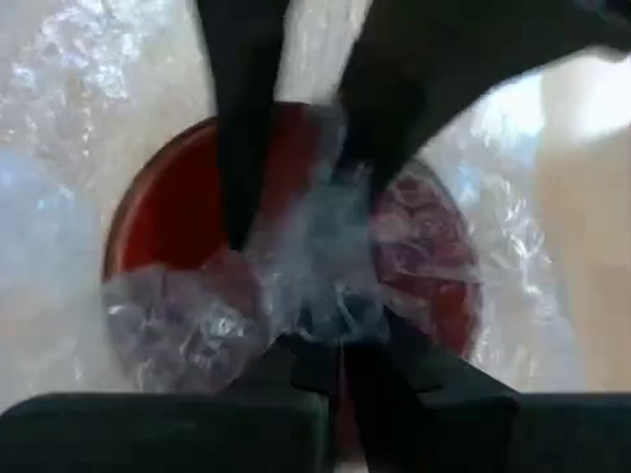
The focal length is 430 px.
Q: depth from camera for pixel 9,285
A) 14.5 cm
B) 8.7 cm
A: A) 14.5 cm
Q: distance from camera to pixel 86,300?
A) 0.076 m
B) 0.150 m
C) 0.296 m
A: B) 0.150 m
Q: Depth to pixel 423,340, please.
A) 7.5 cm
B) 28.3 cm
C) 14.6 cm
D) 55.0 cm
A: A) 7.5 cm
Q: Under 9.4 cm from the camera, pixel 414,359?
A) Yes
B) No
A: A) Yes
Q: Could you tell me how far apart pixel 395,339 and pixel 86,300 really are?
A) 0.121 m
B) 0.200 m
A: A) 0.121 m
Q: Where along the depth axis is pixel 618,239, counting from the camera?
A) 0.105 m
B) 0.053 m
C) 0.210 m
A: C) 0.210 m
